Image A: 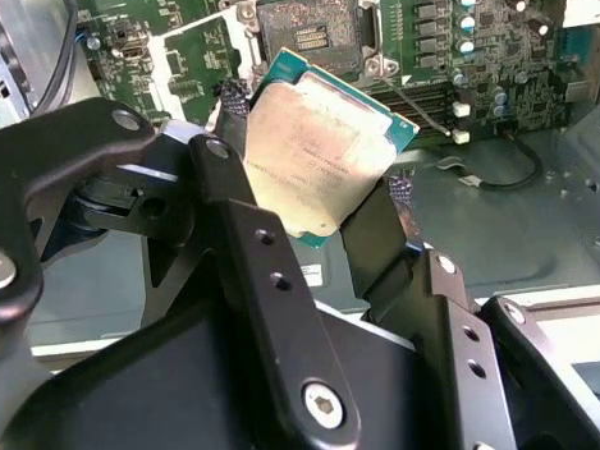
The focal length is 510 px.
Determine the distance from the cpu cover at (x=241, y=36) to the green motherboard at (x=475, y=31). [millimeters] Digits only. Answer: 142
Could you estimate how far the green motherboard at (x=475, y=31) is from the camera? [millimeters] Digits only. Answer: 306
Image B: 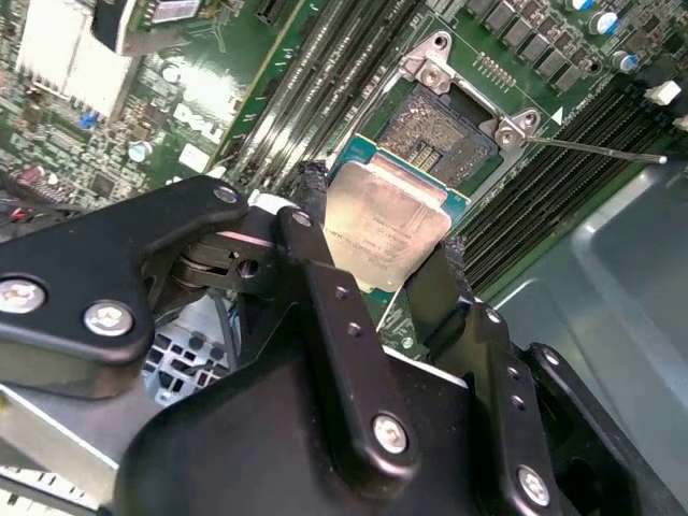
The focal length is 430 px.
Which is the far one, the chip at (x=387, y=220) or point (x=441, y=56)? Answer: point (x=441, y=56)
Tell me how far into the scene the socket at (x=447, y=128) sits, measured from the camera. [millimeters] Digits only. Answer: 202
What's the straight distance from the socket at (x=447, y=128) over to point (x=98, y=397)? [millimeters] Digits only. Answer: 184
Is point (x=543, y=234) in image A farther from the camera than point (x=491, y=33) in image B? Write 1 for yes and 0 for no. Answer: 1
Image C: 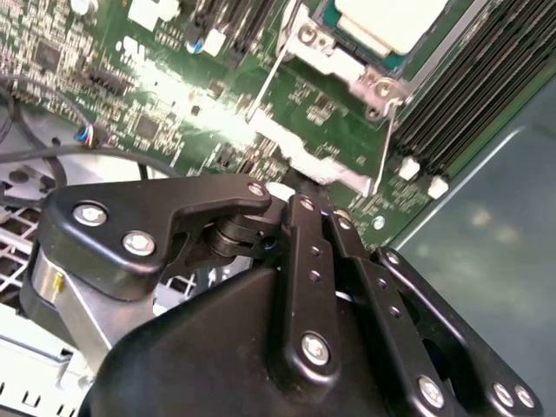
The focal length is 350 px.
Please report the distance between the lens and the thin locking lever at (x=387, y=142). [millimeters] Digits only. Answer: 187
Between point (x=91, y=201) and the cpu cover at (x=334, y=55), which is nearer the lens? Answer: point (x=91, y=201)
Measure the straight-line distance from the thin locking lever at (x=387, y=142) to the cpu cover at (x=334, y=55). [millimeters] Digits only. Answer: 55
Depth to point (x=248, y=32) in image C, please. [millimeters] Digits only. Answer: 163
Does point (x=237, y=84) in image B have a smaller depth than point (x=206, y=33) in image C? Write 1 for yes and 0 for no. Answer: 0
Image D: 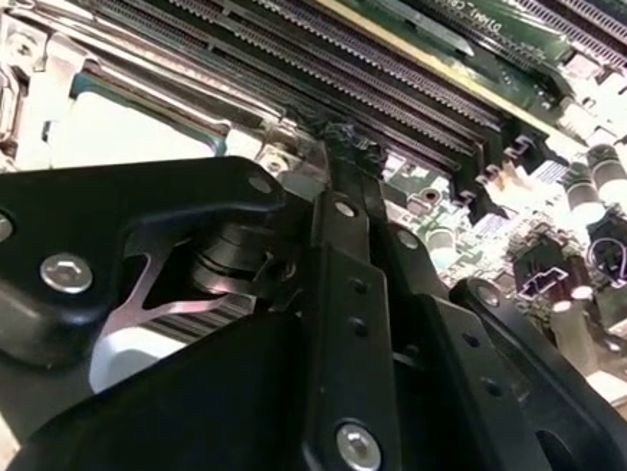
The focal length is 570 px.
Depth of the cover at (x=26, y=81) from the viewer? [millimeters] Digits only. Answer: 146
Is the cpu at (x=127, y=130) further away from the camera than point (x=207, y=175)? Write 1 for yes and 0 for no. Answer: 1
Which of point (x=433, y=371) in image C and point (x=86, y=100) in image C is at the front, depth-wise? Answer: point (x=433, y=371) in image C
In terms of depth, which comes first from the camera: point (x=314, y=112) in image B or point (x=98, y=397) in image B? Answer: point (x=98, y=397) in image B
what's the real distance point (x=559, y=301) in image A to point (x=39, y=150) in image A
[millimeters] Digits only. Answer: 230
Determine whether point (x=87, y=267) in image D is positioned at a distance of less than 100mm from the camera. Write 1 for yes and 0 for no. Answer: 1
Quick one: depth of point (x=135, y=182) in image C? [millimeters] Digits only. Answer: 88
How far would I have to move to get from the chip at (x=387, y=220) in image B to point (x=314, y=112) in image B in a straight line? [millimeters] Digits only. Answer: 87
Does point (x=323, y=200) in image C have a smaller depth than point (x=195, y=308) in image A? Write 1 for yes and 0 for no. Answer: 0
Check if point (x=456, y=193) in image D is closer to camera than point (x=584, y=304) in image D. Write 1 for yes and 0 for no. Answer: 1
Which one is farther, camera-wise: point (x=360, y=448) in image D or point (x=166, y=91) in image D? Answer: point (x=166, y=91) in image D
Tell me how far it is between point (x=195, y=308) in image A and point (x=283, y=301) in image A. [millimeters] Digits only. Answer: 13
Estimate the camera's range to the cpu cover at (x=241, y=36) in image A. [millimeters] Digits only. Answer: 295
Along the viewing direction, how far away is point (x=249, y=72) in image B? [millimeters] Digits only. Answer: 197
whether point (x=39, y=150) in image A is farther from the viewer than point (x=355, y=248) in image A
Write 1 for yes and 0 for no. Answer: 0
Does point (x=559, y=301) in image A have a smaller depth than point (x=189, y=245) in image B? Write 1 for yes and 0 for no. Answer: 0
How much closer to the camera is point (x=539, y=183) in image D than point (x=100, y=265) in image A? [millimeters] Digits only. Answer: 177
